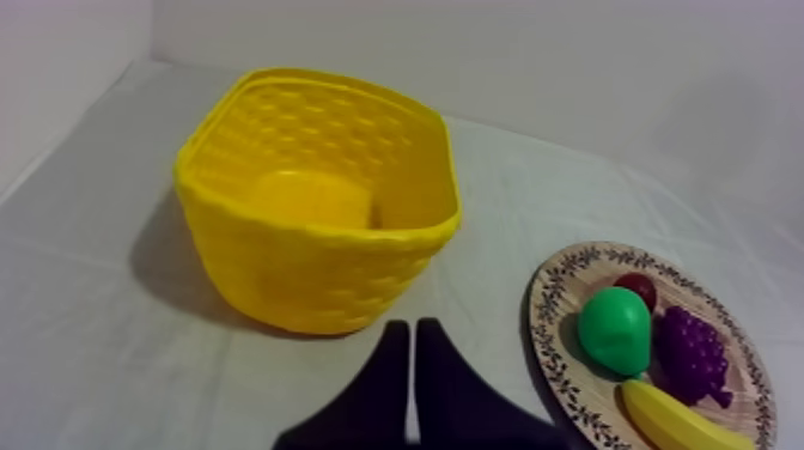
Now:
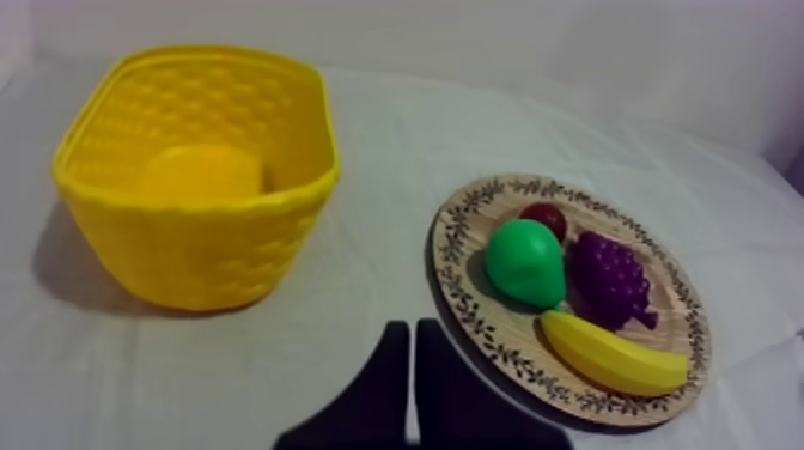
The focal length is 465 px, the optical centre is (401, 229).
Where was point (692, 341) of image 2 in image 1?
[759, 425]
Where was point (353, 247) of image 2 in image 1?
[453, 293]
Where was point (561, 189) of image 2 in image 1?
[653, 262]
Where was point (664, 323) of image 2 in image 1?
[736, 404]
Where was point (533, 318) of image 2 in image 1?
[615, 385]
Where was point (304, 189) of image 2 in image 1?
[428, 231]
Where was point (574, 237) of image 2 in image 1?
[661, 311]
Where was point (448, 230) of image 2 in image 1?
[545, 289]
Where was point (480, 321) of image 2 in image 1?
[566, 381]
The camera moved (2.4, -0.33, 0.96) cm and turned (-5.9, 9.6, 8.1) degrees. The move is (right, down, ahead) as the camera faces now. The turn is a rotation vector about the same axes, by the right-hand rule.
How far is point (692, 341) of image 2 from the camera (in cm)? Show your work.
In image 1: (759, 425)
Lens distortion: too large to triangulate
Estimated depth ≈ 40.3 cm
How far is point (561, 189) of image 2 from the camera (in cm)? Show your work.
In image 1: (653, 262)
Lens distortion: too large to triangulate
Estimated depth ≈ 54.4 cm
